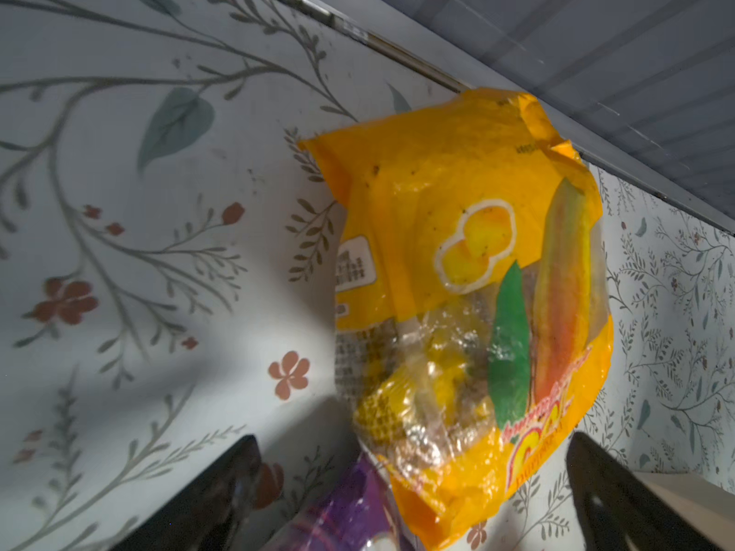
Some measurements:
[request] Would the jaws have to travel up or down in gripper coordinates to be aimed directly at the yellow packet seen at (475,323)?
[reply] up
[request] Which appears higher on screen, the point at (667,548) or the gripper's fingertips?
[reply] the gripper's fingertips
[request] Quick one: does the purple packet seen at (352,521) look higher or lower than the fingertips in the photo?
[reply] lower
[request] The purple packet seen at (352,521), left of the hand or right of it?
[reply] left
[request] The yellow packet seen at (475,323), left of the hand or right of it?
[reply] right
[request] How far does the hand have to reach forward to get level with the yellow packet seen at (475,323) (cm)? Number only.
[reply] 2.5
